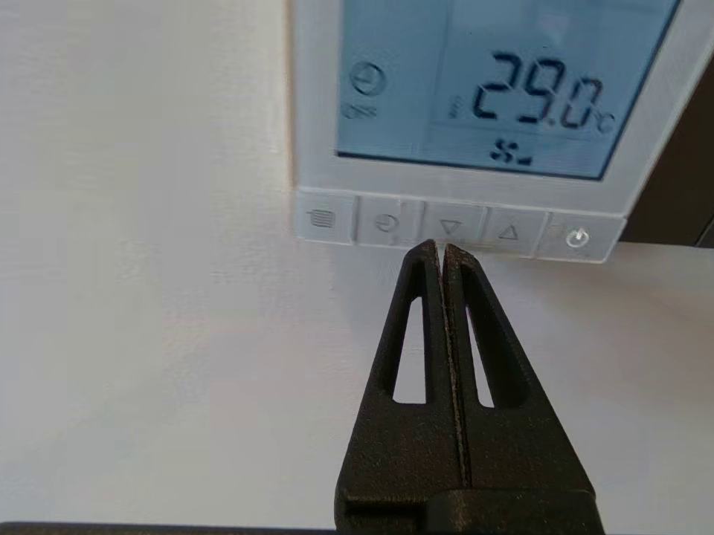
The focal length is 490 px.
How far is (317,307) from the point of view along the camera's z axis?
164 mm

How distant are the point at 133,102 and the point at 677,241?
5.93 inches

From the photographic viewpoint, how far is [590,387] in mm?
184

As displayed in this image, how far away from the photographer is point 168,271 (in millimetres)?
155

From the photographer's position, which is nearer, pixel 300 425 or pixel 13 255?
pixel 13 255

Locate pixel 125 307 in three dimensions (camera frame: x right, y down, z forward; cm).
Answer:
(-7.5, 1.3, 16.5)

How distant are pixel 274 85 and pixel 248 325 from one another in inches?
3.30

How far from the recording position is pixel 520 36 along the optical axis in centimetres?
9.3

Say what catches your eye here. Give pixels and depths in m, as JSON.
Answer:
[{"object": "power button", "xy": [578, 237], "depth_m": 0.122}, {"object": "up-arrow button", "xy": [509, 232], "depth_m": 0.122}, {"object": "down-arrow button", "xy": [450, 227], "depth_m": 0.122}]

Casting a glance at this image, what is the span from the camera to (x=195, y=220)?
14.3cm

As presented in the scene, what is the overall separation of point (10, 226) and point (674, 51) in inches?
6.81

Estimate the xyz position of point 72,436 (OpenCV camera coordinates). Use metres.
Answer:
(-0.119, 0.071, 0.212)

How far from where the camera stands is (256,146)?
5.03 inches

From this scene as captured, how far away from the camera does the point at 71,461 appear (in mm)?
224

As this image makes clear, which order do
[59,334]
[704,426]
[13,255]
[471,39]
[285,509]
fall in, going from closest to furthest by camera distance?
[471,39] → [13,255] → [59,334] → [704,426] → [285,509]

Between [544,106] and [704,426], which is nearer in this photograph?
[544,106]

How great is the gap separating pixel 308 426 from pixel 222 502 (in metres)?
0.08

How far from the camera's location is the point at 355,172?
11.3cm
